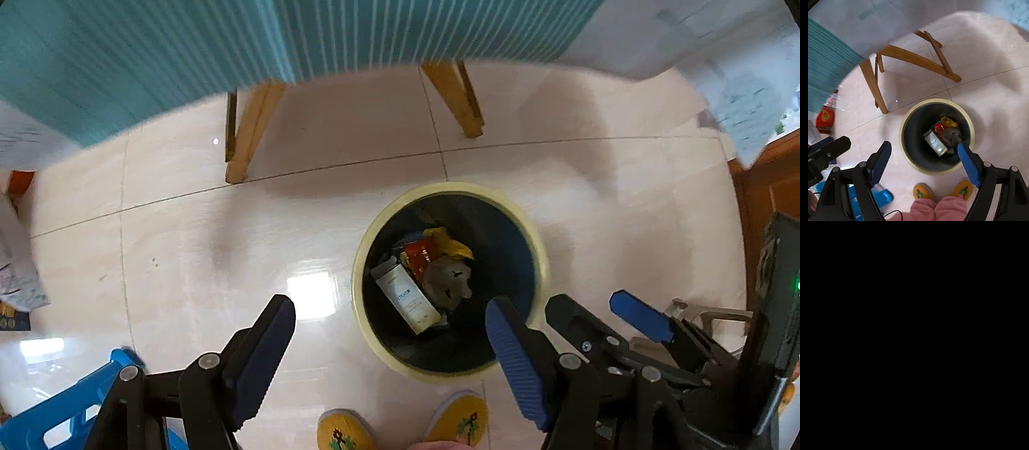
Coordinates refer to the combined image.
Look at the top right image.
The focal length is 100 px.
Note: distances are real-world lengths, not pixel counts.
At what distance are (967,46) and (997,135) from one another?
63.8 centimetres

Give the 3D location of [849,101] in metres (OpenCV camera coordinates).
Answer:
(-0.766, -0.108, 0.973)

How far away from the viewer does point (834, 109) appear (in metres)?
1.129

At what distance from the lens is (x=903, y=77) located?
2.411 ft

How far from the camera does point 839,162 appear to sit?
87.7 centimetres

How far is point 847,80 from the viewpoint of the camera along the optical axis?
113.3cm

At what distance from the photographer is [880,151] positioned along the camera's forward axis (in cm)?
9.9

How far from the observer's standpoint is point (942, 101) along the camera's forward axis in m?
0.313

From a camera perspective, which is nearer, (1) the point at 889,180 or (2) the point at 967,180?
(2) the point at 967,180

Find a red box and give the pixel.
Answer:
(825, 118)

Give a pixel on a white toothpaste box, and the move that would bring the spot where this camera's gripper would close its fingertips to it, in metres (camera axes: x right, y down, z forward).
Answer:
[935,142], offset (0.072, 0.106, 0.338)

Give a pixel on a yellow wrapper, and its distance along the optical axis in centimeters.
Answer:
[947,121], 48.2 centimeters

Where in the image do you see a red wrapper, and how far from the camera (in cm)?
[939,127], 49.1 cm

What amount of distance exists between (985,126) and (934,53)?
62.5 centimetres

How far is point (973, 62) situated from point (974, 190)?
0.781 m

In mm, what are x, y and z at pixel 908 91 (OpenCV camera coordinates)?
(-65, -126, 685)

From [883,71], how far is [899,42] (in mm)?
399

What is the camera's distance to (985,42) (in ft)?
1.822

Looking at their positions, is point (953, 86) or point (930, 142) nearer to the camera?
point (930, 142)

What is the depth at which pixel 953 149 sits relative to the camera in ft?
1.514

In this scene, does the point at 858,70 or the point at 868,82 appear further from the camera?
the point at 858,70
